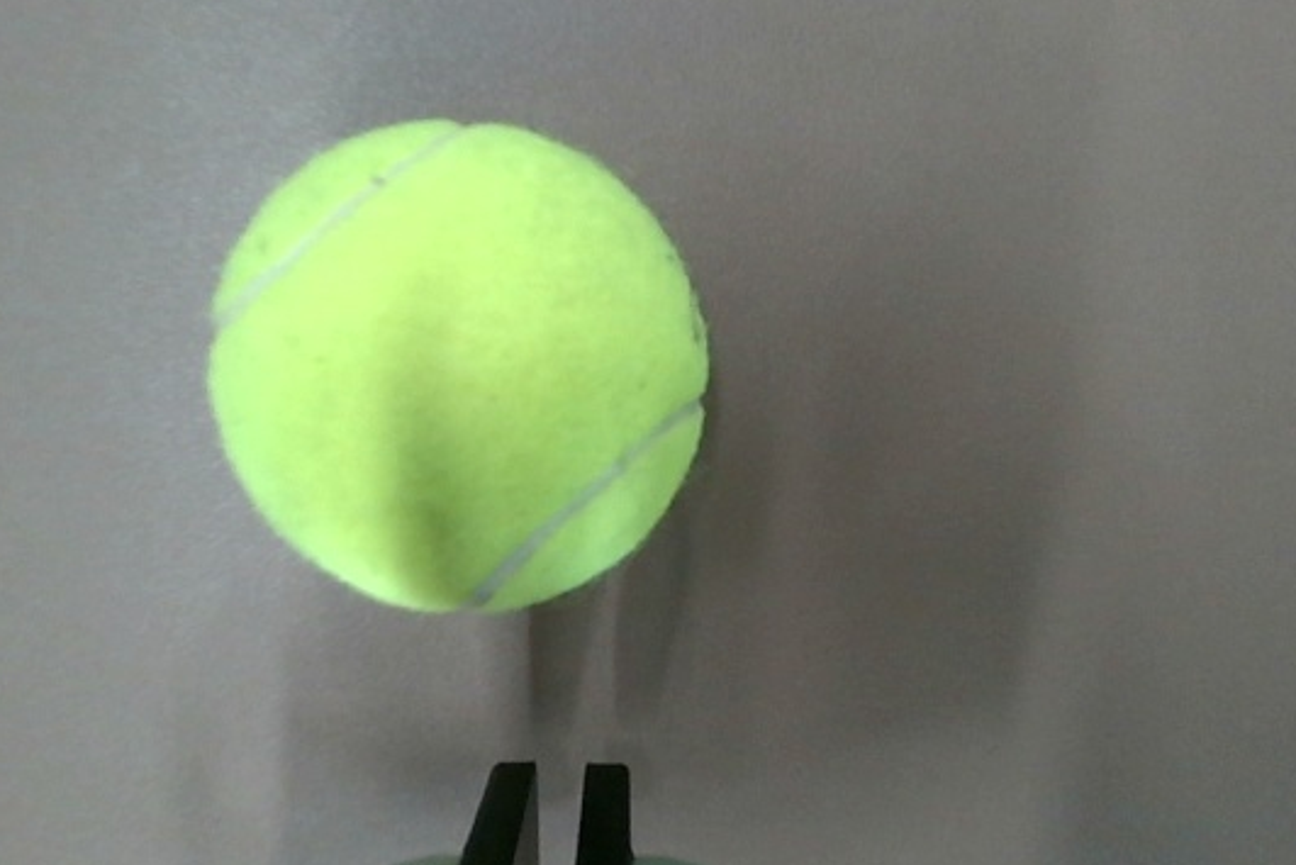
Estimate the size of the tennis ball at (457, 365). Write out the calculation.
True size ≈ 6.4 cm
Opposite edges: (210, 365), (707, 365)
Size in pixels = 707 − 210 = 497 px
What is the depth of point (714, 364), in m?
0.159
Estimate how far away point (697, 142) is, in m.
0.154
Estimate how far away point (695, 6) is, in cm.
15.2
